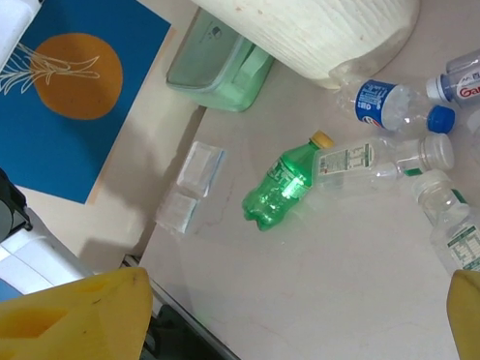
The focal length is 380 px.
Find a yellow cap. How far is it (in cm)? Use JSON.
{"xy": [320, 138], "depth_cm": 51.7}
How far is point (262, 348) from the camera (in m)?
0.495
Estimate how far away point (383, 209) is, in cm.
45.7
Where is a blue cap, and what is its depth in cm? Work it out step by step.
Position in the image: (441, 119)
Endpoints: (427, 116), (454, 123)
Apparent span = sqrt((454 - 427)^2 + (123 - 116)^2) = 28 px
Real span: about 3.1 cm
Distance from the camera = focal length * real span / apparent span = 380 * 3.1 / 28 = 42.1 cm
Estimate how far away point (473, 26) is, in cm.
47.3
